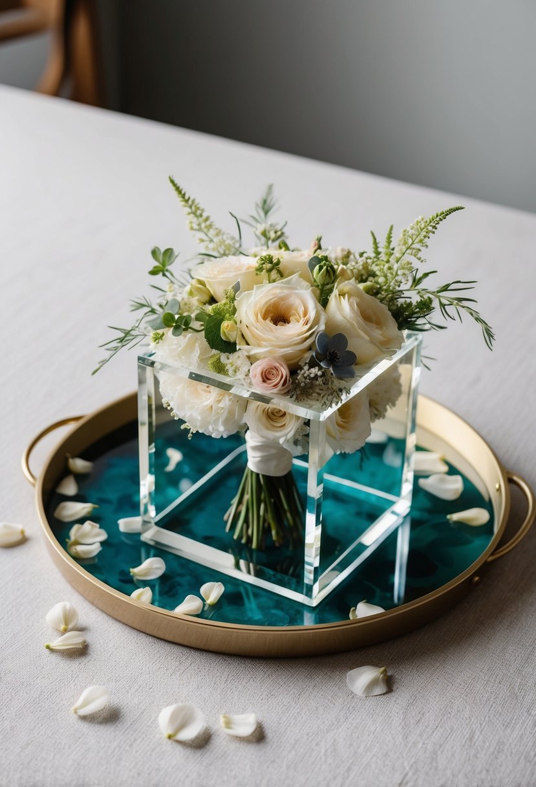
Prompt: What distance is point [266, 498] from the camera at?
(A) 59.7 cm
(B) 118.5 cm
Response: (B) 118.5 cm

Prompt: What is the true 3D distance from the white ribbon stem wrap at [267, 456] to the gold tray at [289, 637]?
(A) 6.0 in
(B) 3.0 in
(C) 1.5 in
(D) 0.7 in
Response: (A) 6.0 in

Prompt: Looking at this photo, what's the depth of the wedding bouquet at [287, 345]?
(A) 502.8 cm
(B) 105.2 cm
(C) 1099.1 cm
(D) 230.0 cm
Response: (B) 105.2 cm

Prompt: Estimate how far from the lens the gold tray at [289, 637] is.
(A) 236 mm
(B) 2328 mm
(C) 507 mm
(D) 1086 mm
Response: (D) 1086 mm

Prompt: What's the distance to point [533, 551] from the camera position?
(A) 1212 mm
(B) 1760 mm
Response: (A) 1212 mm

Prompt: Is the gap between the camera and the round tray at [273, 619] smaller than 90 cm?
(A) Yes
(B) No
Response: (B) No

